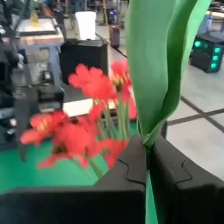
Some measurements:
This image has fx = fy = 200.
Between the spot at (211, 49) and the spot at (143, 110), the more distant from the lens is the spot at (211, 49).
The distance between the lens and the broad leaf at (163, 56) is 9 cm.
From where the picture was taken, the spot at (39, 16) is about 226 cm away.
